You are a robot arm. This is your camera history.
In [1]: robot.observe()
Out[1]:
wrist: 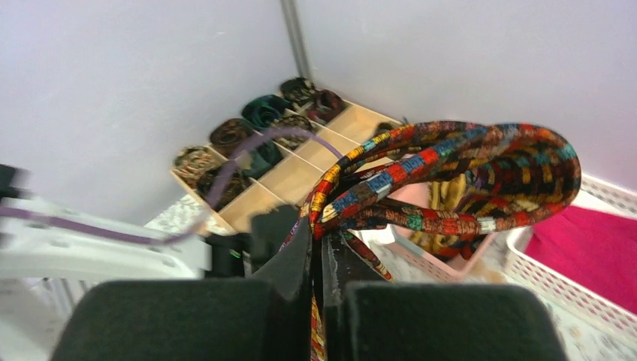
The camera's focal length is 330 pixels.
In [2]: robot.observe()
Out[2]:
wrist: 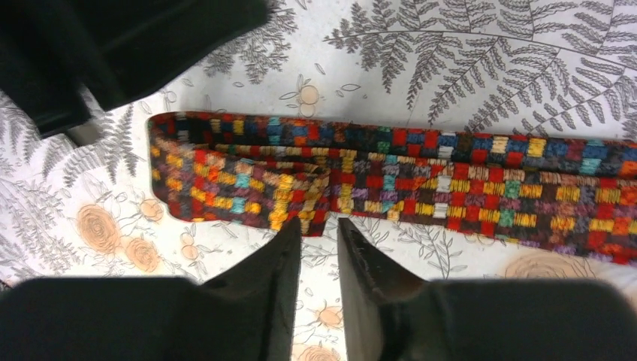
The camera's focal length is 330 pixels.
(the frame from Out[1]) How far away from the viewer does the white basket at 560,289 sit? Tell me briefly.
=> About 0.468 m from the camera.
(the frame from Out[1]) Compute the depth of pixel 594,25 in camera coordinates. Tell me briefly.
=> Depth: 0.418 m.
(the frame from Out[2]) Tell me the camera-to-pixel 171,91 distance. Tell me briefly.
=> The depth is 0.190 m.
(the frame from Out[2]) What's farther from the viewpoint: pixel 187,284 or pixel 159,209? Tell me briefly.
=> Pixel 159,209 is more distant.
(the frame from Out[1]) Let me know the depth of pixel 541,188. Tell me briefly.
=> The camera is 0.142 m from pixel 541,188.
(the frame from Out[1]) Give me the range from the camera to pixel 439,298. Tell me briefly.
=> Maybe 0.032 m.
